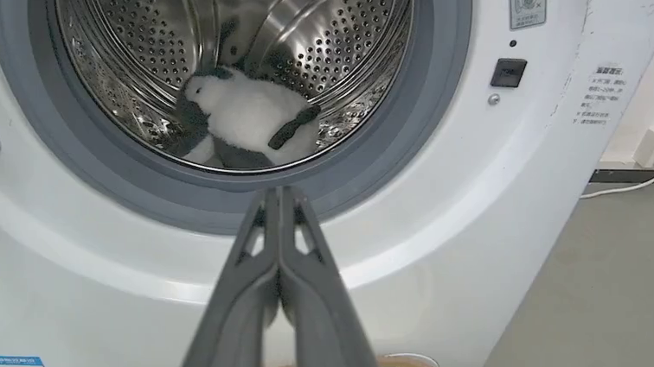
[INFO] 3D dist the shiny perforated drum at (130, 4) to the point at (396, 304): 57 centimeters.
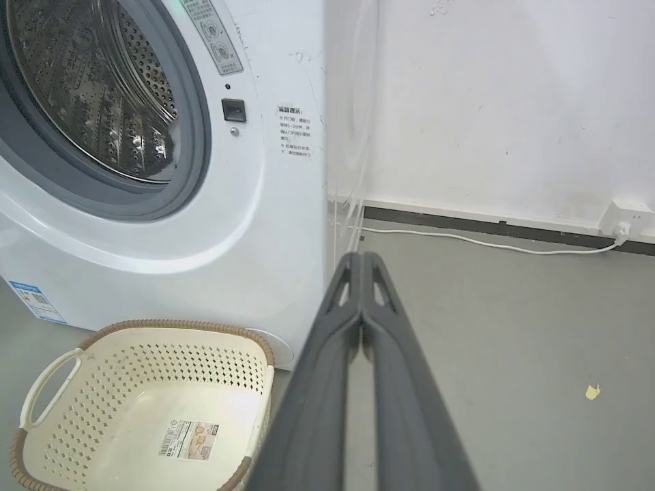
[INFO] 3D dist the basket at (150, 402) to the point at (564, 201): 103 centimeters.
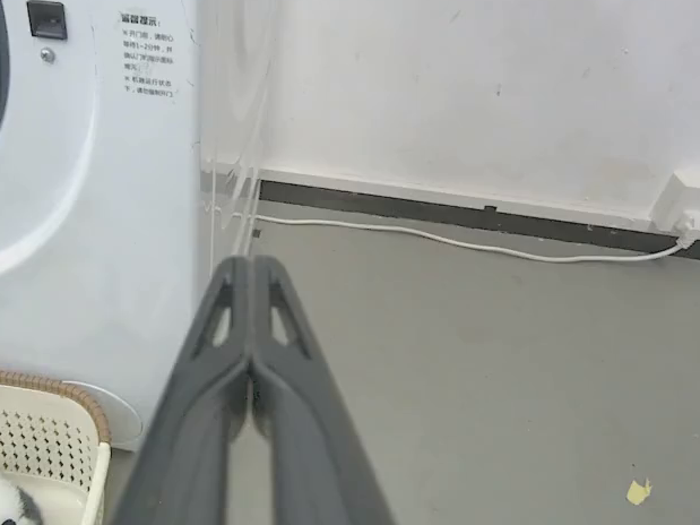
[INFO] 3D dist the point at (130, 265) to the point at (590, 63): 73 centimeters.
